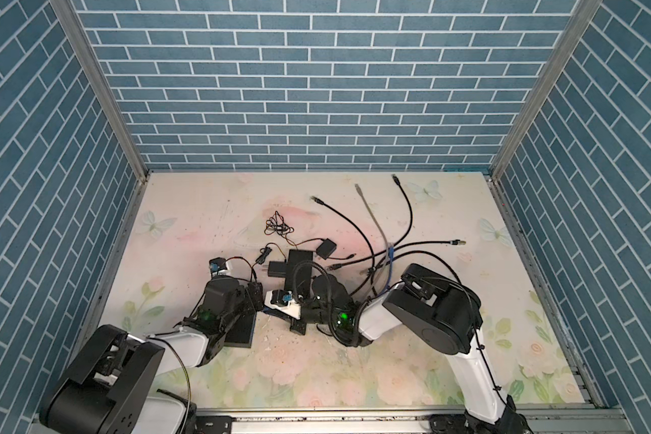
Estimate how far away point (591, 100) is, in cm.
87.8
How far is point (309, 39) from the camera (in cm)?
92.7
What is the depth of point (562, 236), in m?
0.970
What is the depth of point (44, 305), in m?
0.805
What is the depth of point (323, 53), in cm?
96.6
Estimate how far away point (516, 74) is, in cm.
101.0
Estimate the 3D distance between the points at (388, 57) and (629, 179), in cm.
59.7
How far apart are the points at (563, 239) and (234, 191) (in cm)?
94.1
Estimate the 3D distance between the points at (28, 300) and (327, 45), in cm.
88.2
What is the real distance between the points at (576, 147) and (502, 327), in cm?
47.6
